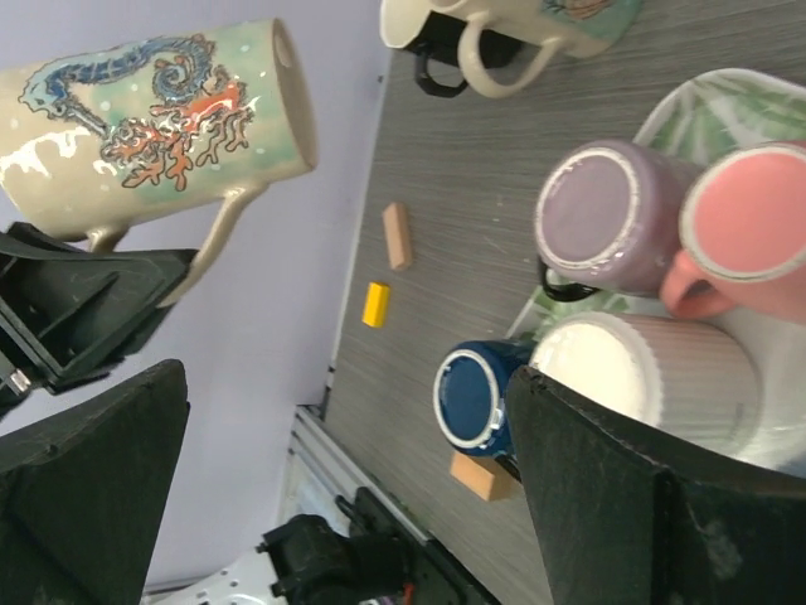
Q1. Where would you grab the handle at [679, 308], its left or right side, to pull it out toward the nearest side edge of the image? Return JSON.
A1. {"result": "right"}

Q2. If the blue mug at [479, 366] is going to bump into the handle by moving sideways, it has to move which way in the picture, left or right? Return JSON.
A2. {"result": "right"}

